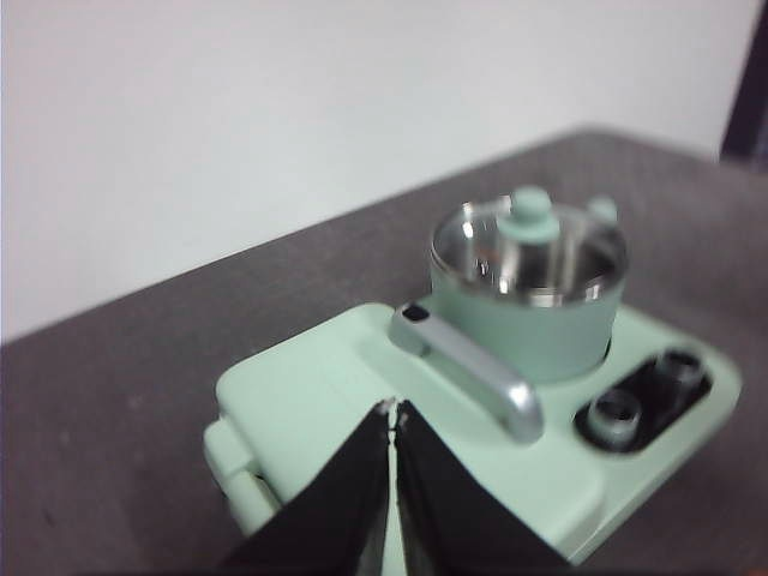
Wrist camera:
### In the picture, is moving to the lid from the centre a move towards or away from the left edge?
A. away from
B. towards
A.

### Would tapping the lid from the right move it closer to the middle of the image?
A. no
B. yes
B.

### Should the camera pan right to bring the mint-green knob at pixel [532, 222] to the centre of the shot?
A. yes
B. no
A.

### If one arm comes in from the left edge of the photo and another from the right, which arm is nearer to the mint-green knob, left or right?
A. left
B. right
B.

